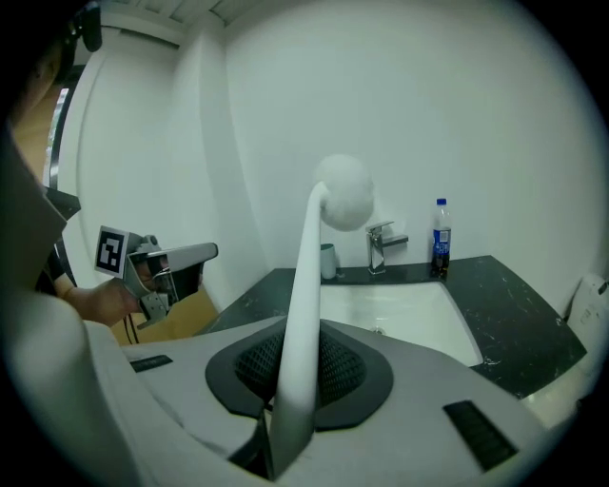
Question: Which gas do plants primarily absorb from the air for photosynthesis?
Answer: Carbon dioxide

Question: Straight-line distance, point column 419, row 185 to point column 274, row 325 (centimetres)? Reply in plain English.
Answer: approx 69.4 cm

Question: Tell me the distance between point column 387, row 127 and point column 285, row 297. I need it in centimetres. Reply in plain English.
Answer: Best guess: 81.4 cm.

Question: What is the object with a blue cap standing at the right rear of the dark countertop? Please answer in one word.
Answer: Bottle

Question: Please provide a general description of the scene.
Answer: The image shows a washroom-like area with plain white walls and a white basin set into a dark, marbled countertop. A long white implement with a rounded head extends through the middle of the view from a grey device in the foreground. At the left, a person is partly visible beside a hand-held device bearing a black-and-white square marker.

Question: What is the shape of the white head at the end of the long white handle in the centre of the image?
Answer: The white head is round, like a ball.

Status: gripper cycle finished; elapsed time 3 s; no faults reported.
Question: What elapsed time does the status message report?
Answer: 3 s

